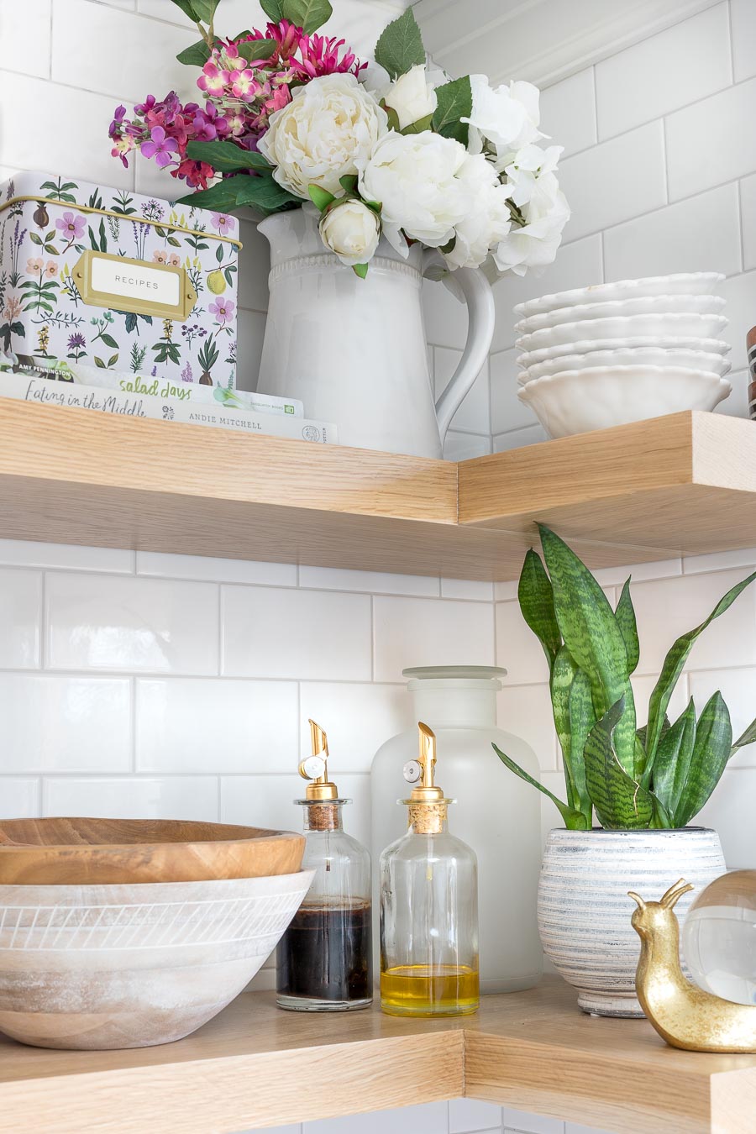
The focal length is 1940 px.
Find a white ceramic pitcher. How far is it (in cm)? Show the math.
Location: (362, 340)
Endpoints: (259, 229), (448, 422)
Apparent size = sqrt((448 - 259)**2 + (422 - 229)**2) = 270 px
True size ~ 22.3 cm
Depth = focal length * true size / apparent size = 1940 * 22.3 / 270 = 160.2 cm
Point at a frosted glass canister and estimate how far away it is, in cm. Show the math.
Location: (475, 811)
Endpoints: (432, 666), (525, 988)
Apparent size = sqrt((525 - 432)**2 + (988 - 666)**2) = 335 px
True size ~ 28.2 cm
Depth = focal length * true size / apparent size = 1940 * 28.2 / 335 = 163.3 cm
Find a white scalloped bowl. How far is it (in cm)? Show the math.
Location: (623, 291)
Endpoints: (515, 308), (723, 277)
Apparent size = sqrt((723 - 515)**2 + (308 - 277)**2) = 210 px
True size ~ 15.7 cm
Depth = focal length * true size / apparent size = 1940 * 15.7 / 210 = 145.0 cm
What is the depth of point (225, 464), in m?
1.397
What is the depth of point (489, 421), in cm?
188.3
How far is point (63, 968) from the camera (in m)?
1.254
